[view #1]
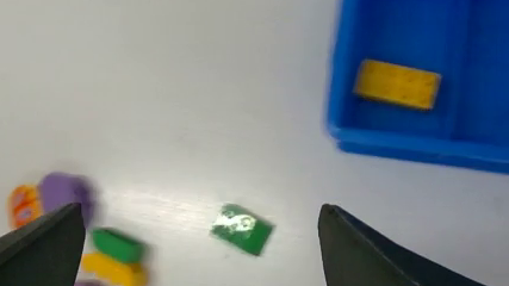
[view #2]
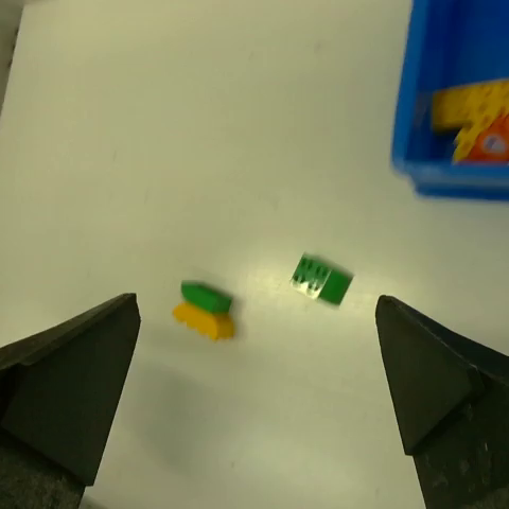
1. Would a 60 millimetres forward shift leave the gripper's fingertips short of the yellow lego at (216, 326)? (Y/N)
Y
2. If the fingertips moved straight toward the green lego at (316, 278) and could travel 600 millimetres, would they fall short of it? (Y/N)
N
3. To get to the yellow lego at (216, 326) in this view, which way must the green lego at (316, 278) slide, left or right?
left
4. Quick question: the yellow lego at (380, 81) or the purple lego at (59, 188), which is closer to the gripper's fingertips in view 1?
the yellow lego
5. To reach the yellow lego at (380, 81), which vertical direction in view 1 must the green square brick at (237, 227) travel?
up
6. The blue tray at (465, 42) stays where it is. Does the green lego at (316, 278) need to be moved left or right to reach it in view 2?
right
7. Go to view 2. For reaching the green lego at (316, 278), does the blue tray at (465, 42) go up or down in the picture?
down
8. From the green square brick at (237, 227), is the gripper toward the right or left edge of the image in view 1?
left
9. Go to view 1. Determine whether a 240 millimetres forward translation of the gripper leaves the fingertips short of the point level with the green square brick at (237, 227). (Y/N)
N
